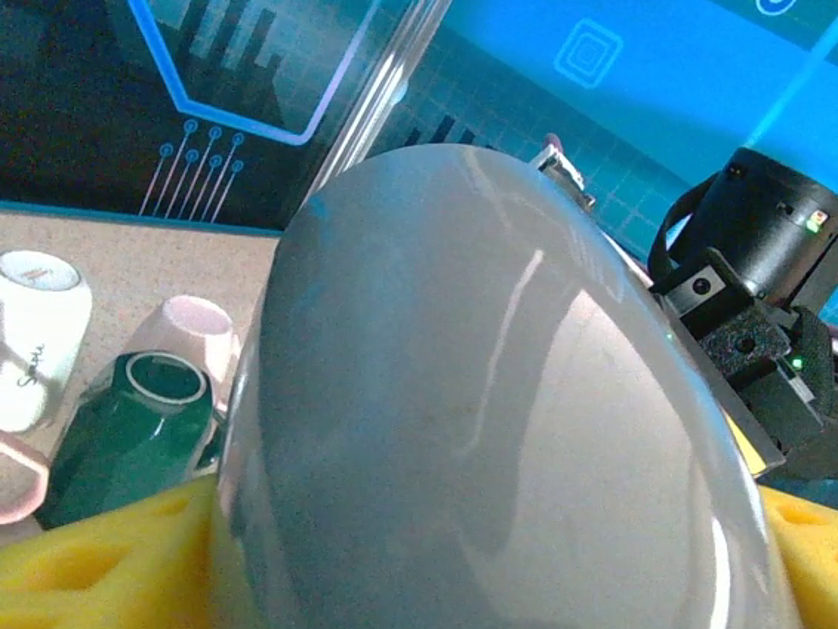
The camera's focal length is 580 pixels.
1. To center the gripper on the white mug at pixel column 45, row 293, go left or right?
Confirmed: left.
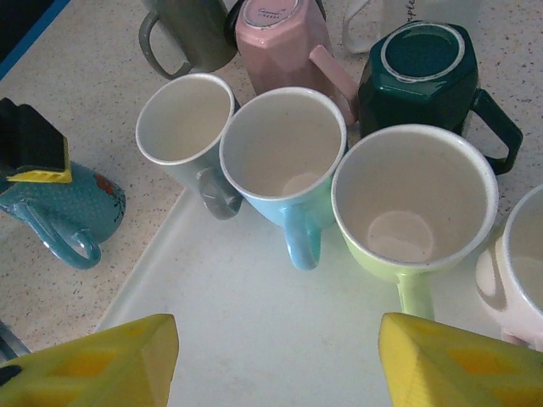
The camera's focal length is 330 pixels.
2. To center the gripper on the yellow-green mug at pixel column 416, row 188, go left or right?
Confirmed: right.
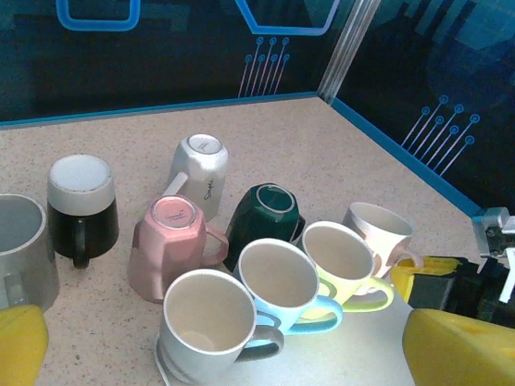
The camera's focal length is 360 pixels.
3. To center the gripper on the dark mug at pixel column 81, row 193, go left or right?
Confirmed: left.
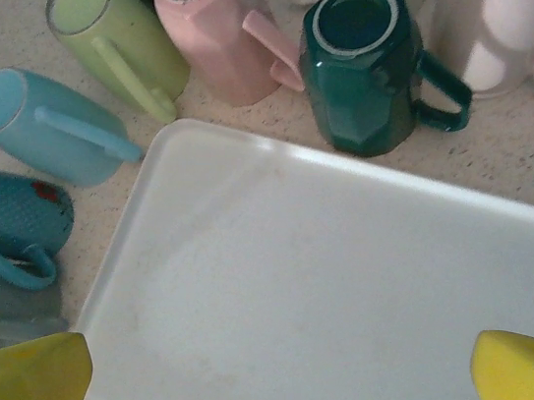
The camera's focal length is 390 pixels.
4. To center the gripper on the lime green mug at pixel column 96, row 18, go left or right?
Confirmed: left.
